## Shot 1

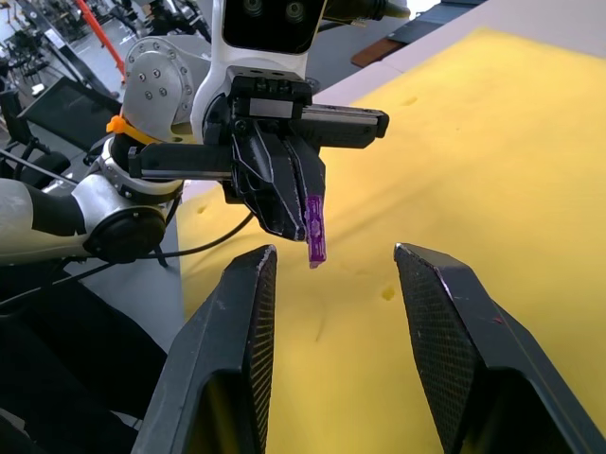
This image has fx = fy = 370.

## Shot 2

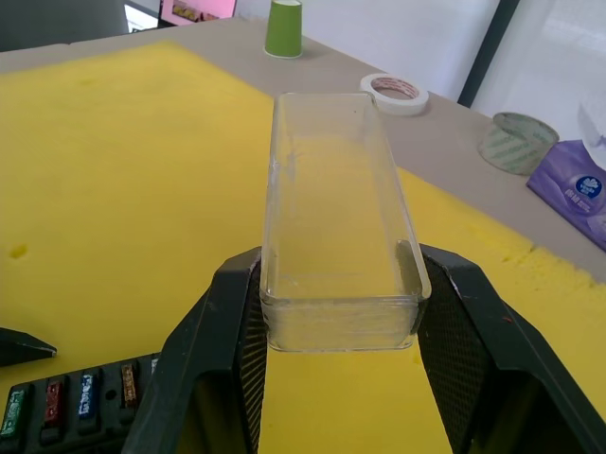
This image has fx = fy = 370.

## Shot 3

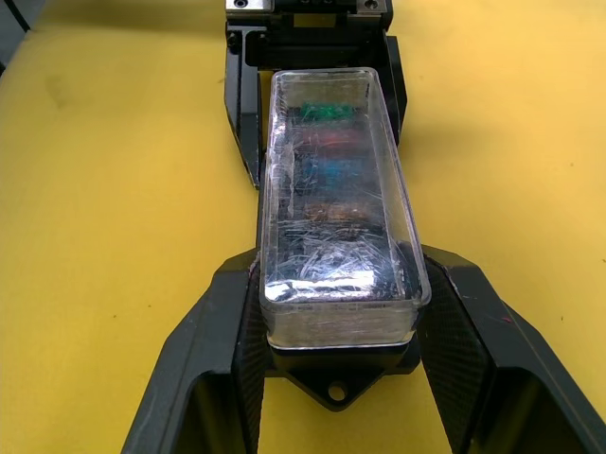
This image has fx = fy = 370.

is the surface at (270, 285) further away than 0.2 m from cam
no

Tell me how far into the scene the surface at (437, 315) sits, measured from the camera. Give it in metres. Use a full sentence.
The image puts the surface at (437, 315) at a depth of 0.078 m.

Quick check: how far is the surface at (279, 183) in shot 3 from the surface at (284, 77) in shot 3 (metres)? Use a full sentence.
The direct distance between the surface at (279, 183) in shot 3 and the surface at (284, 77) in shot 3 works out to 0.044 m.

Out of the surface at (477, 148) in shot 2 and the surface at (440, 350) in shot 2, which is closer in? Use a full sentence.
Of the surface at (477, 148) in shot 2 and the surface at (440, 350) in shot 2, the lower depth value goes to the surface at (440, 350) in shot 2.

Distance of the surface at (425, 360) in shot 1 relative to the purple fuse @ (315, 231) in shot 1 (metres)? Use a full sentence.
The direct distance between the purple fuse @ (315, 231) in shot 1 and the surface at (425, 360) in shot 1 works out to 0.042 m.

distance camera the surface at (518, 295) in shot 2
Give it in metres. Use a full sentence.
The surface at (518, 295) in shot 2 is at a depth of 0.295 m.

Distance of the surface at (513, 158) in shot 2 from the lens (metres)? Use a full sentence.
The distance between the lens and the surface at (513, 158) in shot 2 is 0.455 m.

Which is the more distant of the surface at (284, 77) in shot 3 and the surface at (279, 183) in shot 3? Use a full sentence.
Of the surface at (284, 77) in shot 3 and the surface at (279, 183) in shot 3, the one sitting further away is the surface at (284, 77) in shot 3.

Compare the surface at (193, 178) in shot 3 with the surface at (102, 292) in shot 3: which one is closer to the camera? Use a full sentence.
Depth-wise, of the surface at (193, 178) in shot 3 and the surface at (102, 292) in shot 3, the nearer is the surface at (102, 292) in shot 3.

